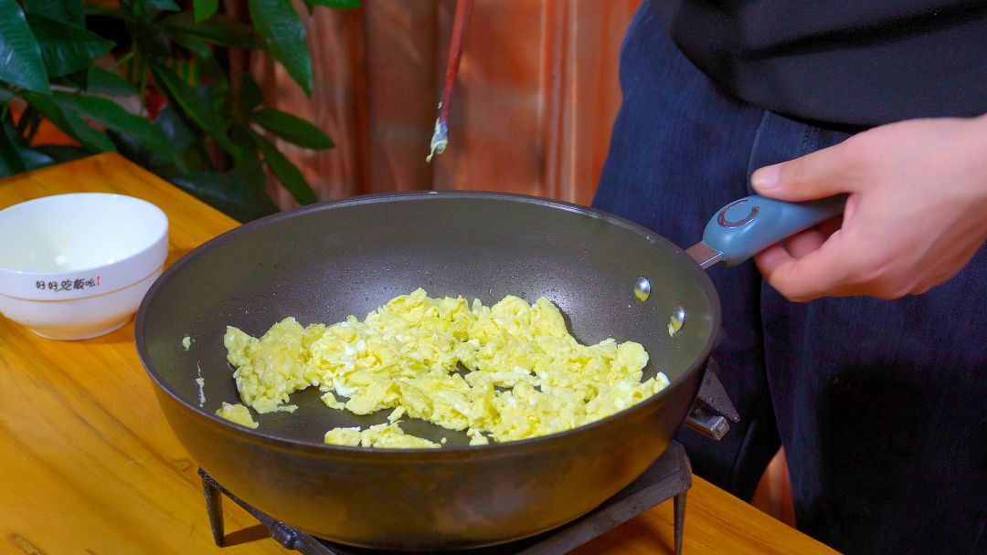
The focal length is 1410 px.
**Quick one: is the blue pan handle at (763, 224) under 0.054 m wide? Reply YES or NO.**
YES

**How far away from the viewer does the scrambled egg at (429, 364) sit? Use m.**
0.780 m

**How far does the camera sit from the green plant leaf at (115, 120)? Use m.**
1.121 m

